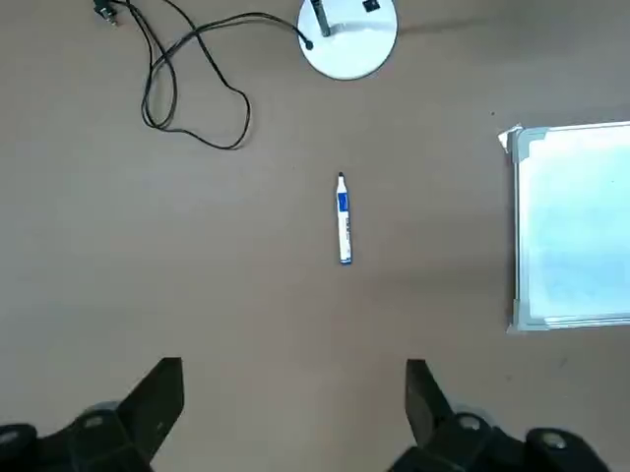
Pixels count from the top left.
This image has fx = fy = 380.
What is the depth value of the marker at (345, 218)? I need it in mm. Just the number. -> 565
Which is nearest the camera out of the spot at pixel (137, 135) and the spot at pixel (112, 408)? -> spot at pixel (112, 408)
The spot at pixel (444, 75): less than 1200 millimeters from camera? -> yes
What's the distance between the marker at (345, 218) and the spot at pixel (444, 75)? I need it in mm. Just the number. -> 249
So how far away from us is the spot at pixel (322, 390) in this picture? I need it in mm. Just the number. -> 607
